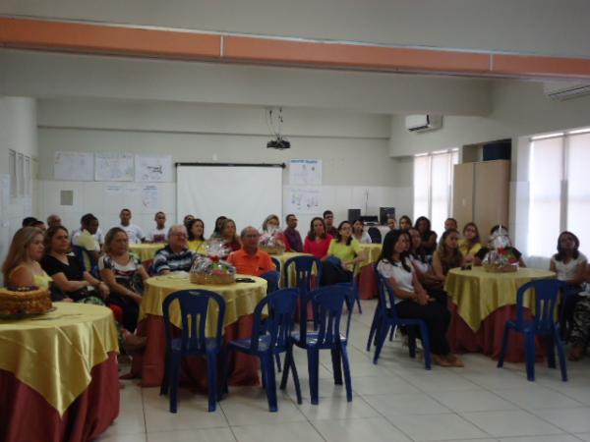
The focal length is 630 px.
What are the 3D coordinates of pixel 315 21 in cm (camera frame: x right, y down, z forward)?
(16, -155, 488)

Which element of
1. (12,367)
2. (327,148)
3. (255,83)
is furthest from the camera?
(327,148)

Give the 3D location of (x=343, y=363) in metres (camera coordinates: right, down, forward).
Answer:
(0.35, 1.02, 4.50)

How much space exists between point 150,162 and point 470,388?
8283 millimetres

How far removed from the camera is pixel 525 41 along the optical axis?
5.24 metres

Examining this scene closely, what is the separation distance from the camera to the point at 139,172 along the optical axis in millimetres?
11641

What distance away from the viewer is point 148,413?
13.8 feet

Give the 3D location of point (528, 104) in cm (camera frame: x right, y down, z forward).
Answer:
(325, -162, 879)

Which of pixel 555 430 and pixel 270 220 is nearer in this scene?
pixel 555 430

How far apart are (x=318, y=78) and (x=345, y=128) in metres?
3.65

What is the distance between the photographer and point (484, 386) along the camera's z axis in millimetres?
4930

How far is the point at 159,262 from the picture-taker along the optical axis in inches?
219

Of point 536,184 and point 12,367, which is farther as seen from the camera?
point 536,184

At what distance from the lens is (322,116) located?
12430 mm

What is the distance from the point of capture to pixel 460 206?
1005cm

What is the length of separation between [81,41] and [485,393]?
3.91 meters

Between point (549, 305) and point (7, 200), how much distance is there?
6.39m

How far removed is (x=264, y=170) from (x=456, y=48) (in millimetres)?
7343

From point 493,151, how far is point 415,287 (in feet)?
14.6

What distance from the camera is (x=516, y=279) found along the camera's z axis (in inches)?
223

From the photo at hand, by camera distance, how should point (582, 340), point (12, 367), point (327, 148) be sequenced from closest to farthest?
1. point (12, 367)
2. point (582, 340)
3. point (327, 148)

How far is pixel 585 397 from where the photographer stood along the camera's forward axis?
4664 mm

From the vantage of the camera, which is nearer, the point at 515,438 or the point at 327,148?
the point at 515,438
